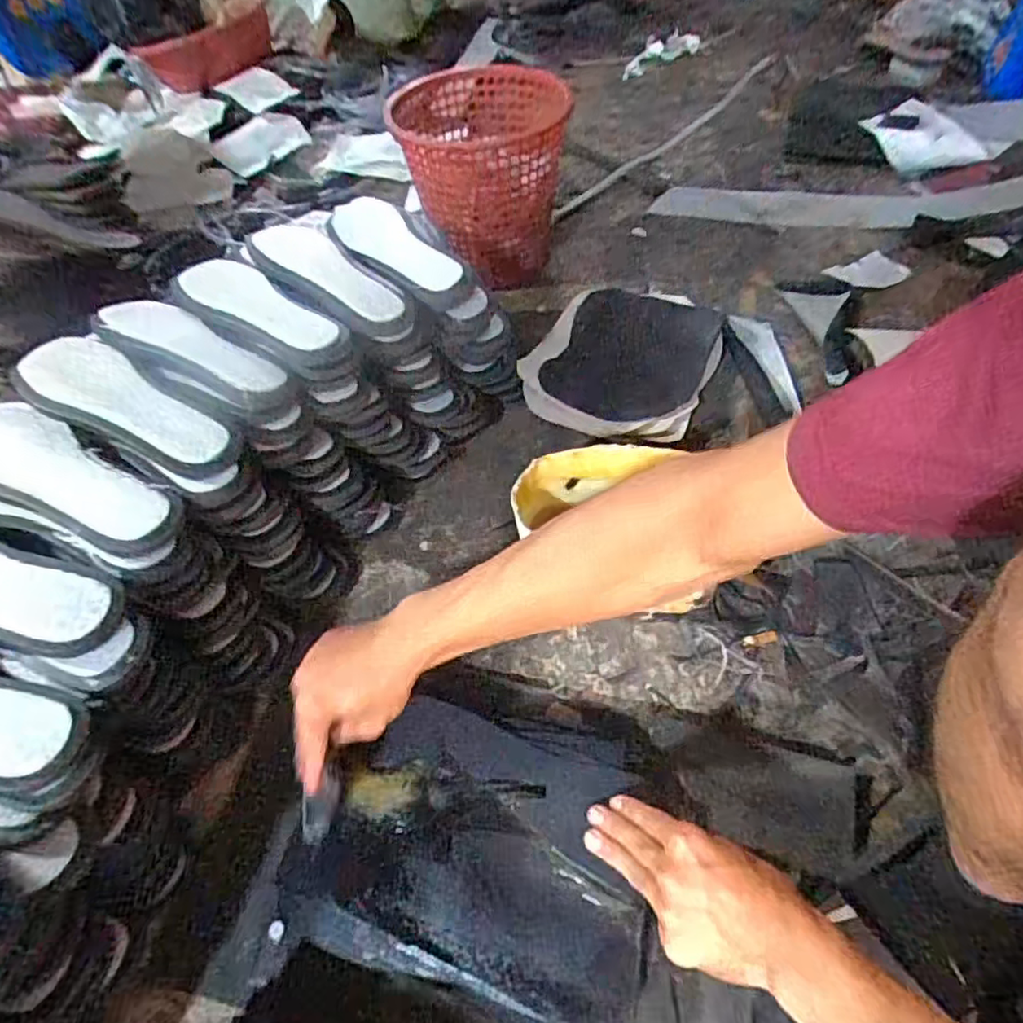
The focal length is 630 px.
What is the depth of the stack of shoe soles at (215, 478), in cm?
61.9
